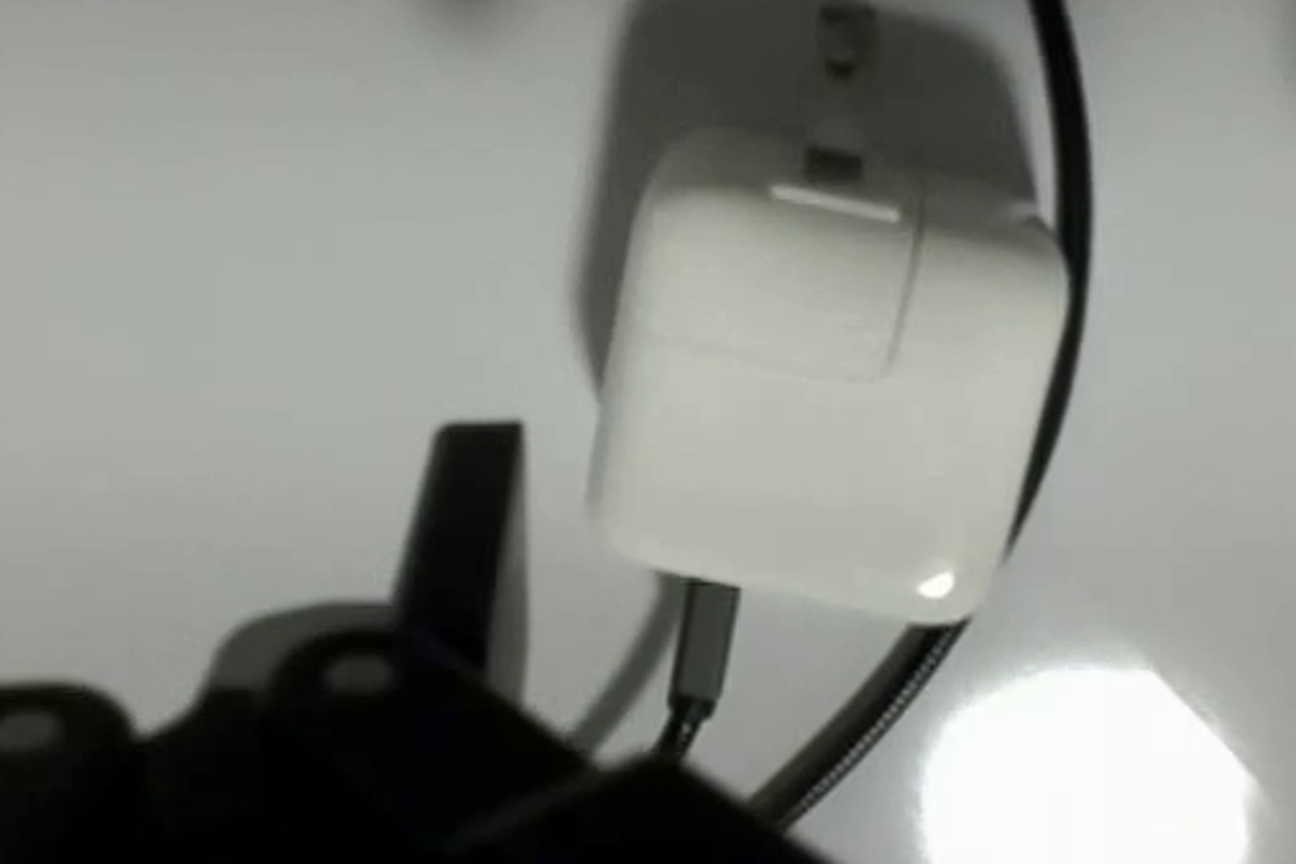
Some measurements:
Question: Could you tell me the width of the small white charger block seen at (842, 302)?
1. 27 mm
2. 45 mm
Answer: 2

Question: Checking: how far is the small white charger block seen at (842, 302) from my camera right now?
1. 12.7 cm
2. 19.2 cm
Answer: 2

